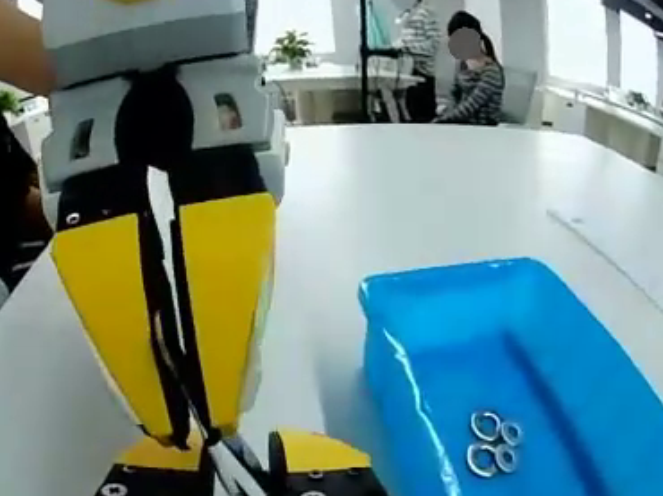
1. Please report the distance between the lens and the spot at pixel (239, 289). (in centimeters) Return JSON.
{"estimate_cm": 7}
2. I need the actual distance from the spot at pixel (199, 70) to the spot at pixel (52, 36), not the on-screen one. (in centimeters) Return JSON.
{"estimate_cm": 6}
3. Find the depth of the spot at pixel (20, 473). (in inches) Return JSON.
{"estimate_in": 4}
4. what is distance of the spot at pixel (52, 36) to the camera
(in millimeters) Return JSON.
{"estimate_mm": 91}
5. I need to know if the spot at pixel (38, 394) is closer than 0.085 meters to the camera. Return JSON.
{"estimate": false}
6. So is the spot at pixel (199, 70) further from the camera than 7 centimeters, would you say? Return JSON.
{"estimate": true}
